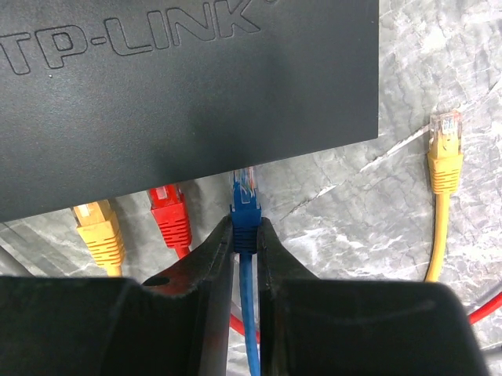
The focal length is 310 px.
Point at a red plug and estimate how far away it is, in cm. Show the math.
Location: (169, 211)
Edges: (157, 225), (188, 218)
Span in pixels = √((188 - 157)² + (225 - 218)²) = 32 px
True span ≈ 1.3 cm
Distance from the camera = focal length · true span / span in pixels = 310 · 1.3 / 32 = 12.6 cm
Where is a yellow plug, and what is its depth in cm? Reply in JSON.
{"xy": [98, 229], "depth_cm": 12.3}
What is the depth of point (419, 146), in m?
0.154
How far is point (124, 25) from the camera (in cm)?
8.9
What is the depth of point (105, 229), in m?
0.125
